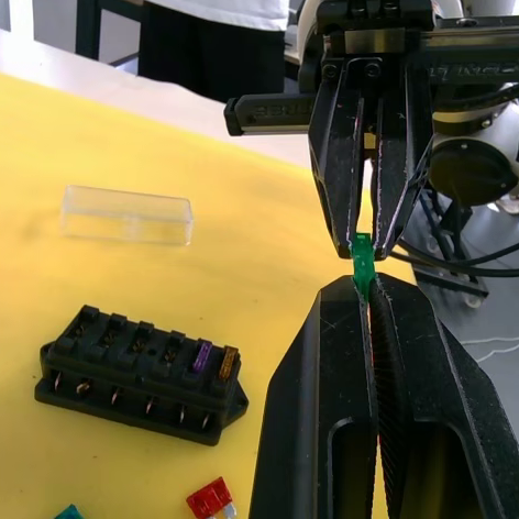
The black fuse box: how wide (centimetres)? 4.8 centimetres
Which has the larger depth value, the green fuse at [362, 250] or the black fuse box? The black fuse box
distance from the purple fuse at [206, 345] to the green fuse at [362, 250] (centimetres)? 15.1 centimetres
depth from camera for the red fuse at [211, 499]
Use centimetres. 19.3 centimetres
